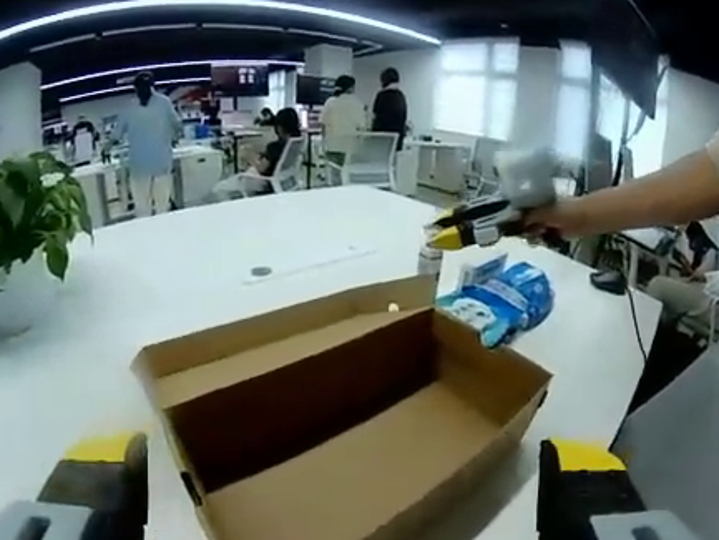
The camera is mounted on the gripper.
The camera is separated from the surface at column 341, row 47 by 540.0 centimetres.
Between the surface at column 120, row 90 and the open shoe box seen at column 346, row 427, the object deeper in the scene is the surface at column 120, row 90.
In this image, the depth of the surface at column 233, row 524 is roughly 21.0 centimetres.
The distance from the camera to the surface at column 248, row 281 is 59.6 centimetres.
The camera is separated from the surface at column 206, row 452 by 24.1 centimetres.
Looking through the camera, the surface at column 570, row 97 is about 350.1 centimetres away.
